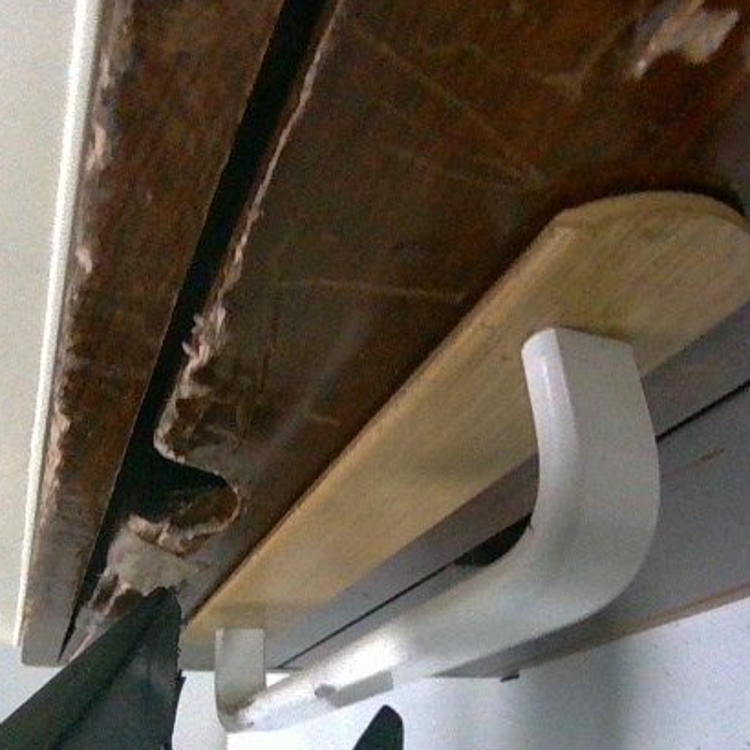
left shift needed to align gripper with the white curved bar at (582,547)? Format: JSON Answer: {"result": false}
